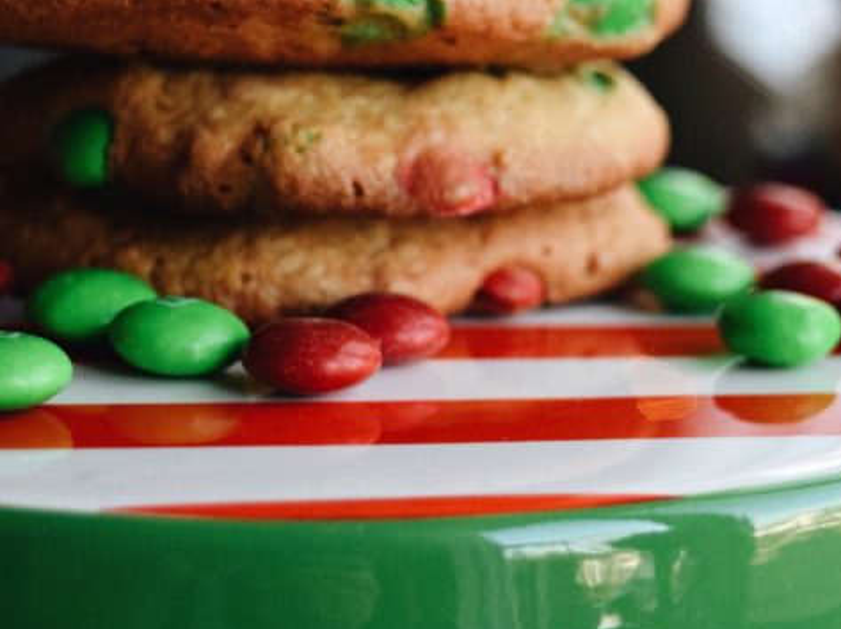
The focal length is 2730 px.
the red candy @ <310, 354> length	13 mm.
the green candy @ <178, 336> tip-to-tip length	14 mm.
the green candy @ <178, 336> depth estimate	267 mm.
